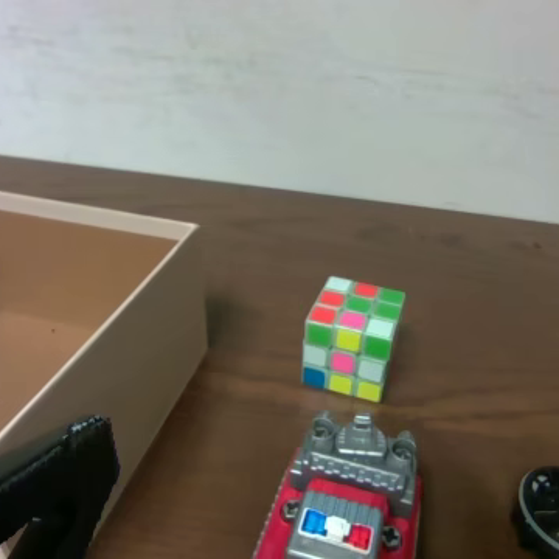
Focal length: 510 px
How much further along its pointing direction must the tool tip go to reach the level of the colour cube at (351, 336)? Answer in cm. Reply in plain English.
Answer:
Moving straight along its axis, the tool tip reaches the level of the colour cube at (351, 336) after 19.6cm.
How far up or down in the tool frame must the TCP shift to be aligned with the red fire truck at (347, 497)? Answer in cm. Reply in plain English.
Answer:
The up/down offset of the red fire truck at (347, 497) from the tool axis, in the end effector's frame, is 8.8cm down.
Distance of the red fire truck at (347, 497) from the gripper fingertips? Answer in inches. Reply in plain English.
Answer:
The Euclidean distance from the gripper fingertips to the red fire truck at (347, 497) is 4.4in.
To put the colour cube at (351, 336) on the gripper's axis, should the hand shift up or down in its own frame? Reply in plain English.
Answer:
To aim directly at the colour cube at (351, 336), the end effector must shift, in its own frame, down.
